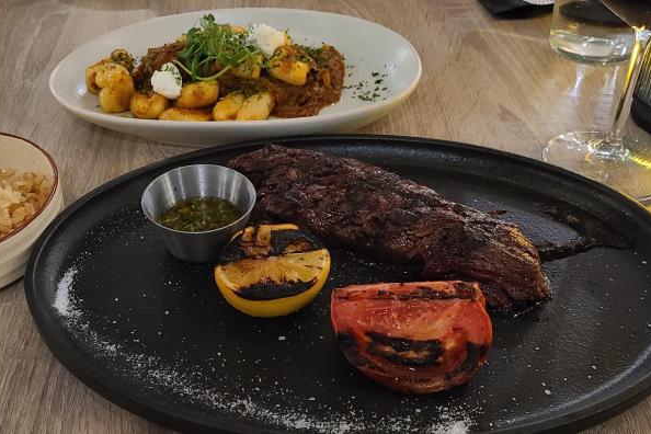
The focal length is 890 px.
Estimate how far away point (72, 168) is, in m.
0.570
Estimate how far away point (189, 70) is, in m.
0.602
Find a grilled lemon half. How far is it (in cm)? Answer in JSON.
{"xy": [272, 270], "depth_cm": 43.2}
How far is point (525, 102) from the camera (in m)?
0.627
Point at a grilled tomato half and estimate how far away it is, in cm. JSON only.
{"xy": [413, 332], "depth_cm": 39.4}
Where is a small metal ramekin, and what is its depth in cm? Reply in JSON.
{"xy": [197, 189], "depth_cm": 50.4}
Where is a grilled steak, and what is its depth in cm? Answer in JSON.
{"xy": [396, 221], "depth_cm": 46.7}
